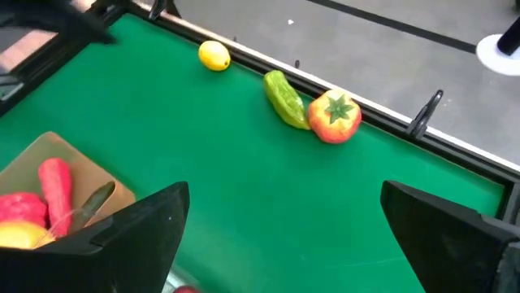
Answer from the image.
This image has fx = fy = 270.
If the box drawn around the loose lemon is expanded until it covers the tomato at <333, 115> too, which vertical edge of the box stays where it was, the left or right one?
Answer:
left
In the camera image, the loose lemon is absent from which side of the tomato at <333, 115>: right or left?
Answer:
right
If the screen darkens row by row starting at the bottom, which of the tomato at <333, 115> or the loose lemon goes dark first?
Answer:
the tomato
